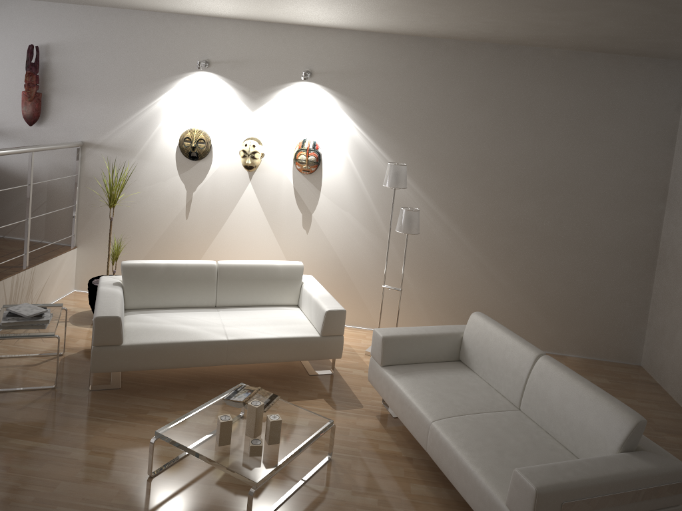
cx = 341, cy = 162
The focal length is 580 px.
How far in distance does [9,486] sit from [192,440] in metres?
0.93

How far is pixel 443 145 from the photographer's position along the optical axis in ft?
17.7

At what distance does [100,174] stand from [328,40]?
8.44 feet

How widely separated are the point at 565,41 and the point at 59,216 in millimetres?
4955

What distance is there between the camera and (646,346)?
5.33m

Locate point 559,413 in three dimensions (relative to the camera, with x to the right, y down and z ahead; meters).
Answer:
(1.20, 1.38, 3.21)

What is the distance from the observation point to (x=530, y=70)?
207 inches

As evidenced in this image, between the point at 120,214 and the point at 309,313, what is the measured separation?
229 cm

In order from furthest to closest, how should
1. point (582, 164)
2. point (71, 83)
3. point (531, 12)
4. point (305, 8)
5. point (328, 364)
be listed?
point (71, 83) → point (582, 164) → point (328, 364) → point (305, 8) → point (531, 12)

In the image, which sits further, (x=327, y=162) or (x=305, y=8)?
(x=327, y=162)

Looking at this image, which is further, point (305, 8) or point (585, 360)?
point (585, 360)

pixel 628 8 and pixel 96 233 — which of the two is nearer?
pixel 628 8

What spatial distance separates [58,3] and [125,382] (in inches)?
142

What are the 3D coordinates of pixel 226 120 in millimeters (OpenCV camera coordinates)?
(-1091, -394, 5536)

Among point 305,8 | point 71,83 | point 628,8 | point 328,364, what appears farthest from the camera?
point 71,83

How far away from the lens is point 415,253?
549 centimetres

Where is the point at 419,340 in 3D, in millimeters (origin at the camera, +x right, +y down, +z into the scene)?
(542, 1234, 4039)

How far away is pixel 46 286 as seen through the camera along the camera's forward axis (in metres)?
5.32

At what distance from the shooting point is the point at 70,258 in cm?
567

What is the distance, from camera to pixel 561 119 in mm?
5269

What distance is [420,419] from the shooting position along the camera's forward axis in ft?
11.1

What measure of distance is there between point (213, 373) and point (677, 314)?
12.5ft

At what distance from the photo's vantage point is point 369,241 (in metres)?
5.52
